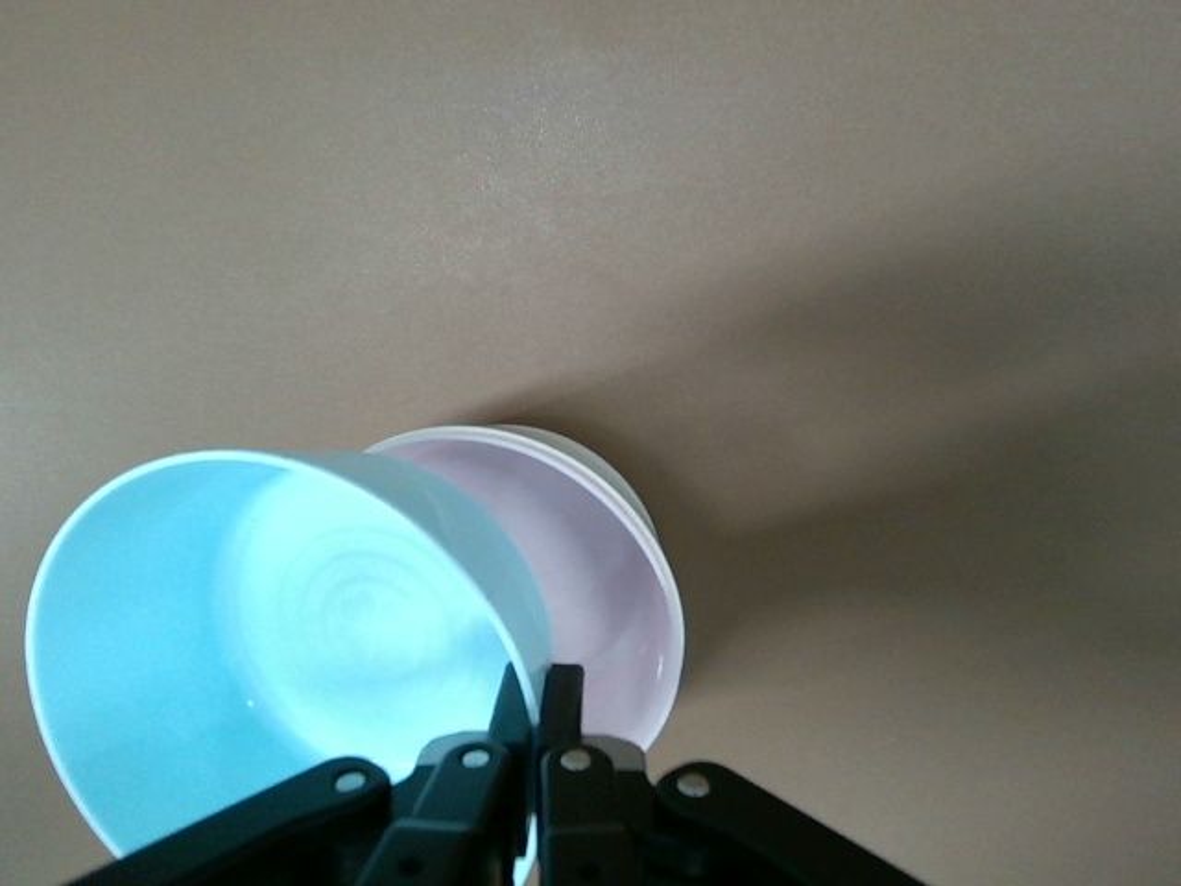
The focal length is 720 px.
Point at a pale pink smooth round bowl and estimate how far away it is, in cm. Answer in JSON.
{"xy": [619, 591], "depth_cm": 23.1}
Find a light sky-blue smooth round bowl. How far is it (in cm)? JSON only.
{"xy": [277, 646], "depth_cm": 17.8}
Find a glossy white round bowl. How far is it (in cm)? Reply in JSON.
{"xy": [600, 462], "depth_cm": 22.7}
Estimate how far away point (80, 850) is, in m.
0.31
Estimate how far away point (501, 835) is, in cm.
10.8
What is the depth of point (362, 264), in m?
0.23
